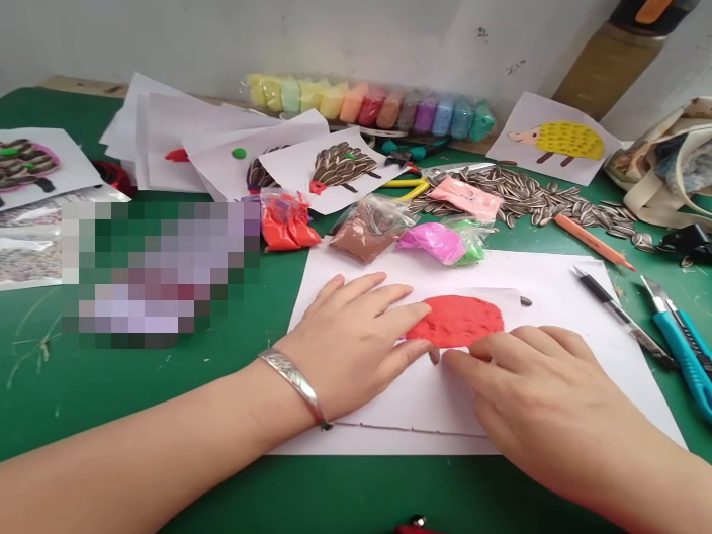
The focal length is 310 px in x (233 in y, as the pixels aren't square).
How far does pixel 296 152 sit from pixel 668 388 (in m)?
0.44

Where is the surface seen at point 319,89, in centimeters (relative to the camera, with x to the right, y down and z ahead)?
(-4.3, -28.9, 38.2)

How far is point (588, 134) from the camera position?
0.35 m

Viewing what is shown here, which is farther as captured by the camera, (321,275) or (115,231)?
(115,231)

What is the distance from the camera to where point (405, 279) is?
0.942 ft

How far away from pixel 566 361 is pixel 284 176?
32.0 centimetres

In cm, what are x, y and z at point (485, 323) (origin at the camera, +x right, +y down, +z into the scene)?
(11.2, 6.5, 25.9)

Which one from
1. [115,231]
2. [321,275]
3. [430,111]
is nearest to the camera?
[321,275]

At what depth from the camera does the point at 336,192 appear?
1.121ft

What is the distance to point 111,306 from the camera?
0.27 m

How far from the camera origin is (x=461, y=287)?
0.28m

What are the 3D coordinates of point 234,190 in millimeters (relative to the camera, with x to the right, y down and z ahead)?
(-119, -103, 335)

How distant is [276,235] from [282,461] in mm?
218

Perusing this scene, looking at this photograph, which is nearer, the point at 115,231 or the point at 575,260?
the point at 575,260

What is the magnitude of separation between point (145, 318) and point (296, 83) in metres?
0.37

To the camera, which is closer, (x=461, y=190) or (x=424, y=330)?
(x=424, y=330)

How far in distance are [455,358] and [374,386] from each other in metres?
0.07

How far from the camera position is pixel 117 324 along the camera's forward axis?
0.27 meters

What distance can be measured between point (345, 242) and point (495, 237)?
0.544ft

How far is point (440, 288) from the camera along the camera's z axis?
0.28m

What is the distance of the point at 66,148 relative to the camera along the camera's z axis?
34.0 centimetres

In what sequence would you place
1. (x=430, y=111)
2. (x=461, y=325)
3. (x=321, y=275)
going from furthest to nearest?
(x=430, y=111) → (x=321, y=275) → (x=461, y=325)

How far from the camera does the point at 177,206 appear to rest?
354 millimetres
